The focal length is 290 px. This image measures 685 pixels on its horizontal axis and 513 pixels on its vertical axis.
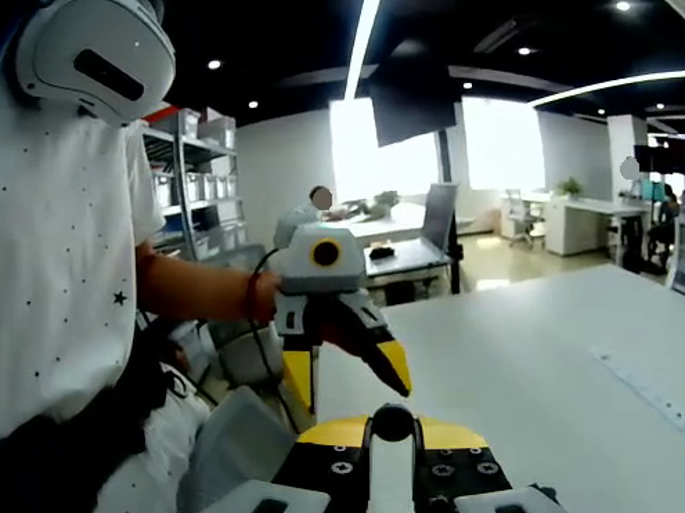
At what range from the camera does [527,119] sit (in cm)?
418.3

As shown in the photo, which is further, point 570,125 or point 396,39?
point 570,125

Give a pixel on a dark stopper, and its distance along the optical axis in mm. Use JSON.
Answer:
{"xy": [389, 421], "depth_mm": 109}

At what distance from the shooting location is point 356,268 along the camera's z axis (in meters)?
0.28

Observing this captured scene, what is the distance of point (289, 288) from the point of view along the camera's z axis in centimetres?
27.3

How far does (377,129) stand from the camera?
124.0cm

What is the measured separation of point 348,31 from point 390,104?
2639 mm

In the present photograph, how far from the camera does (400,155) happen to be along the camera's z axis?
443.9 cm

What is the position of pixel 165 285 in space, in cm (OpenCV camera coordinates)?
(-25.0, 3.5, 35.7)

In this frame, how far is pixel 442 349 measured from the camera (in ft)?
2.00

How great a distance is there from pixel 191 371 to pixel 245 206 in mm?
3445

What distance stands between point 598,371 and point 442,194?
30.65 inches

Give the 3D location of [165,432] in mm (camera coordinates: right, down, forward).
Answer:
(-164, 147, 191)

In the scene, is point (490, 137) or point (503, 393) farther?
point (490, 137)

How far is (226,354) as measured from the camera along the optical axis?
4.517ft

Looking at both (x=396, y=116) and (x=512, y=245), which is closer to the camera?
(x=396, y=116)

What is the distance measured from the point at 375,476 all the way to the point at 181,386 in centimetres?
28.3

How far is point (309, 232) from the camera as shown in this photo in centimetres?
26.1
